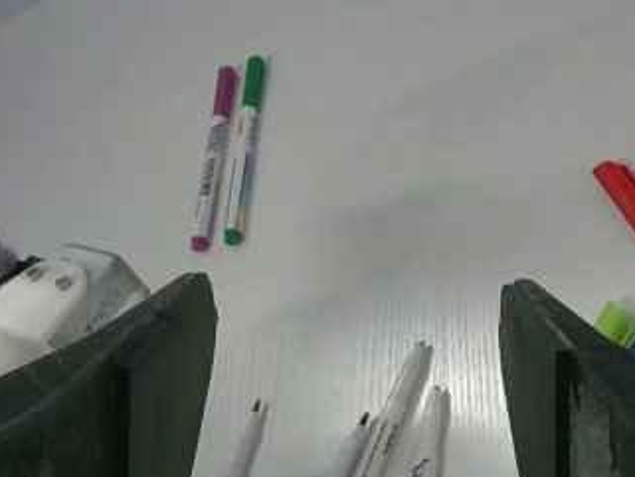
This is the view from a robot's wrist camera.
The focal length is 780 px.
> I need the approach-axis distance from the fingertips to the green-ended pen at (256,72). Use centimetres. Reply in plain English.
Close to 32.6 cm.
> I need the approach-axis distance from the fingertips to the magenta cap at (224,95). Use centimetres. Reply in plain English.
Close to 32.1 cm.
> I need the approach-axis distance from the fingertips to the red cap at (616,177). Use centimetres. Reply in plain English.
Close to 14.7 cm.
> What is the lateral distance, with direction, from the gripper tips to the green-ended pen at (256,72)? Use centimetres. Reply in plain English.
Estimate: 8.8 cm to the left.
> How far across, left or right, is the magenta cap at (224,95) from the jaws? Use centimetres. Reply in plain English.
My estimate is 11.2 cm to the left.
